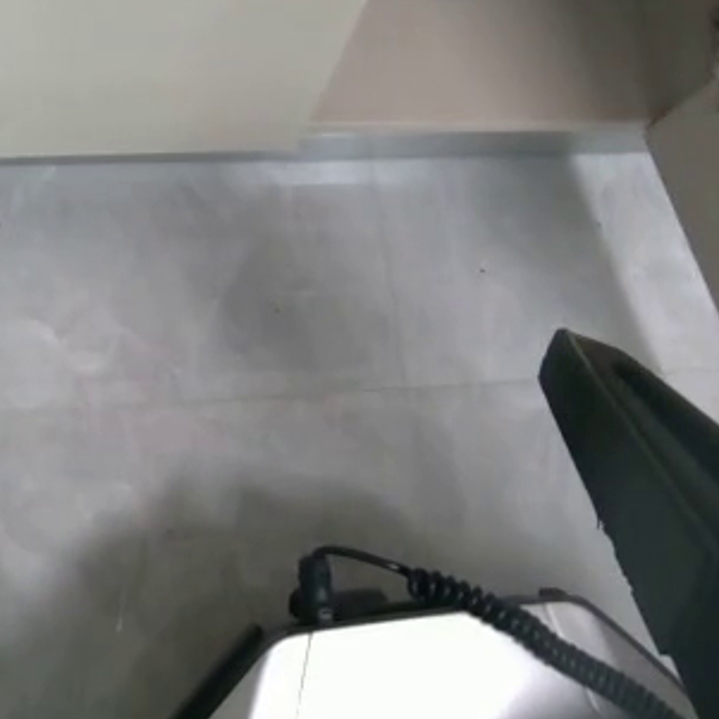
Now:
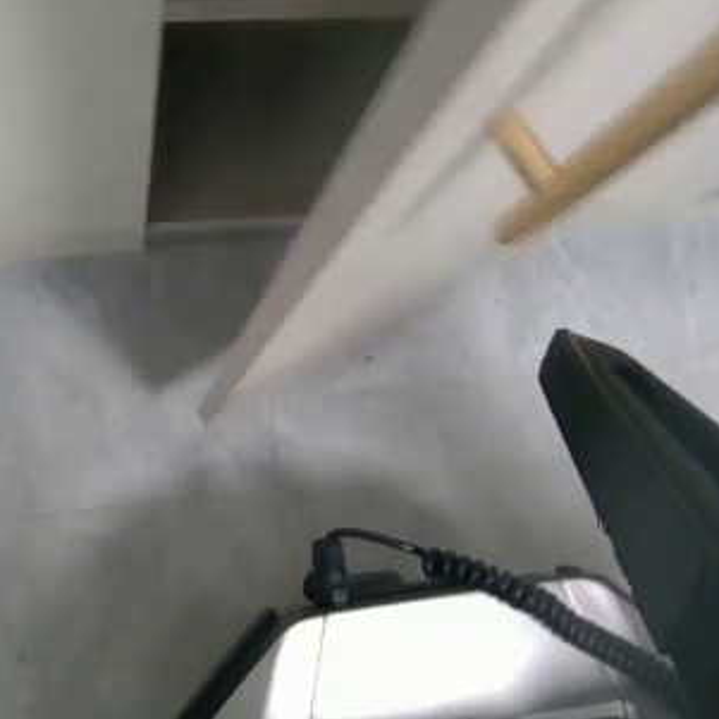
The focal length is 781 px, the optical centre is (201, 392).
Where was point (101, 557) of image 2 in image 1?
[235, 446]
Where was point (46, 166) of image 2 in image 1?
[258, 37]
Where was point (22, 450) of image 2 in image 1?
[161, 344]
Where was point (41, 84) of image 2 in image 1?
out of view
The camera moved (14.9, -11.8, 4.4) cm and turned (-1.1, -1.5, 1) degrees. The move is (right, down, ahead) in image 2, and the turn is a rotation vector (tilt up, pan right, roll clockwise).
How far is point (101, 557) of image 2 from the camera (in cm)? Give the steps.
Same point in image 1: (235, 446)
Lens distortion: small
Corrected for the turn = (235, 446) rotated by (1.1, 1.5, -1) degrees = (256, 430)
Parallax in x = 256 − 101 = 155 px
Pixels from centre = 256 − 201 = 55 px
Depth = (focal length × move right − pixels from centre × move ahead) / parallax = (781 × 14.9 − 55 × 4.4) / 155 = (11636.9 − 242) / 155 = 11394.9 / 155 = 73.5 cm
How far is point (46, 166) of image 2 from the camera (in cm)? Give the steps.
Same point in image 1: (258, 37)
Lens distortion: small
Corrected for the turn = (258, 37) rotated by (1.1, 1.5, -1) degrees = (273, 17)
Parallax in x = 273 − 46 = 227 px
Pixels from centre = 273 − 201 = 72 px
Depth = (focal length × move right − pixels from centre × move ahead) / parallax = (781 × 14.9 − 72 × 4.4) / 227 = (11636.9 − 316.8) / 227 = 11320.1 / 227 = 49.9 cm
